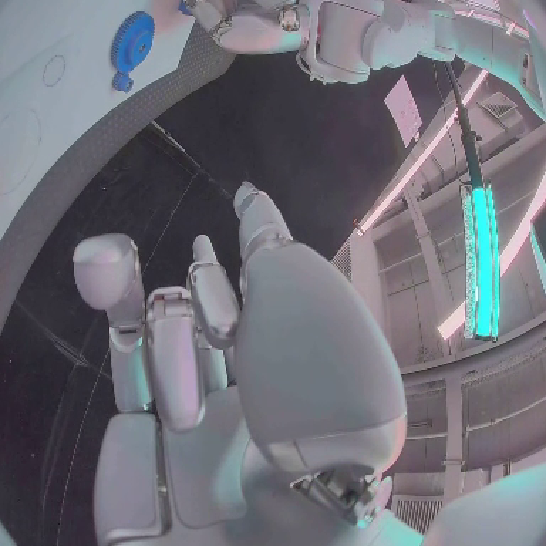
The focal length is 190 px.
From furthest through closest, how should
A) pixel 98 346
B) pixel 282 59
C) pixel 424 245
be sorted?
pixel 424 245 → pixel 282 59 → pixel 98 346

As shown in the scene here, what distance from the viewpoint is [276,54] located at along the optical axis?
0.650 meters

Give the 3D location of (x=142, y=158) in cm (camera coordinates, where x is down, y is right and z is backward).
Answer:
(-38.5, -53.9, -63.0)

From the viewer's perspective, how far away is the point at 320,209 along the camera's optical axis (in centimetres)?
112.0

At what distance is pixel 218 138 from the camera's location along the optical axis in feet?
2.695

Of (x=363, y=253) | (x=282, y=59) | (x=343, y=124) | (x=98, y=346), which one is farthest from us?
(x=363, y=253)

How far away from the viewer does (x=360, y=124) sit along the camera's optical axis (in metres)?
0.872

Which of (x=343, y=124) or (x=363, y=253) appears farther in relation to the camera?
(x=363, y=253)

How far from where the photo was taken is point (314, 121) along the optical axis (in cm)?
84.6

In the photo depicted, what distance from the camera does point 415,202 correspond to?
7.321 feet

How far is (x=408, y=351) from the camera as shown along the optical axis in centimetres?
225.4

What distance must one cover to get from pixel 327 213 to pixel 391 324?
2.208m

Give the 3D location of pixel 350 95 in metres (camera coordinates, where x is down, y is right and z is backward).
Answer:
(-0.731, 0.413, -0.790)

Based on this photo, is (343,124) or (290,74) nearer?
(290,74)

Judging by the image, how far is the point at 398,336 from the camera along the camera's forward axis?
2.421 m

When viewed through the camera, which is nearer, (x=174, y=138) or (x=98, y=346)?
(x=98, y=346)

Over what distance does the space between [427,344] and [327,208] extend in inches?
92.26

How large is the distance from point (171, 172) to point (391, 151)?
1.233 m

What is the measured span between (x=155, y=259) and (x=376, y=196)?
1.265 m

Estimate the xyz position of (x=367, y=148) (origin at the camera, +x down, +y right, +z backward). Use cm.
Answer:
(-57.0, 55.3, -94.7)

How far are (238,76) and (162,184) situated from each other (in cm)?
52.3

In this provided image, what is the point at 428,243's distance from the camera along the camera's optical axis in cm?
192.2

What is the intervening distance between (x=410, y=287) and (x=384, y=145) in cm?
222.5
